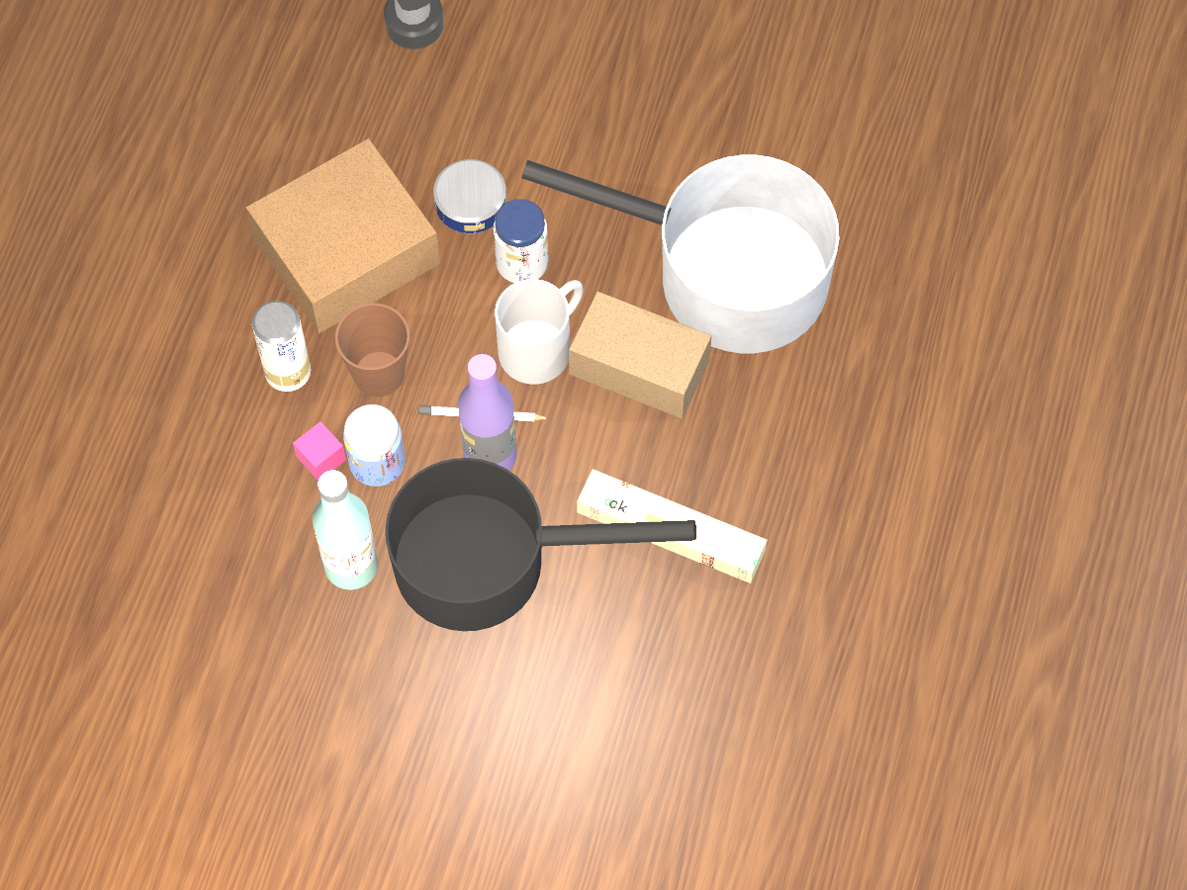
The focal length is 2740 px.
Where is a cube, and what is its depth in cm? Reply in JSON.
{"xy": [319, 450], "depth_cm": 306.3}
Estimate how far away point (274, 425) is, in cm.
312.0
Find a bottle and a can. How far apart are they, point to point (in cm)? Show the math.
Bottle: pixel (487, 415), depth ≈ 295.1 cm
Can: pixel (469, 196), depth ≈ 319.9 cm
Offset across the image ≈ 26.1 cm
Depth offset = 319.9 - 295.1 = 24.8 cm
Straight-line distance = √(offset across the image² + depth offset²) = √(26.1² + 24.8²) = 36.0 cm
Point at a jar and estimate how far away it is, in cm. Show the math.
Location: (520, 240)
Opposite edges: (495, 242), (547, 238)
Apparent size = √((547 - 495)² + (242 - 238)²) = 52 px
Actual size ≈ 6.0 cm
Distance = focal length × actual size / apparent size = 2740 × 6.0 / 52 = 316.2 cm
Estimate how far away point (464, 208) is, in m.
3.193
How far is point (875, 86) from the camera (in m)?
3.298
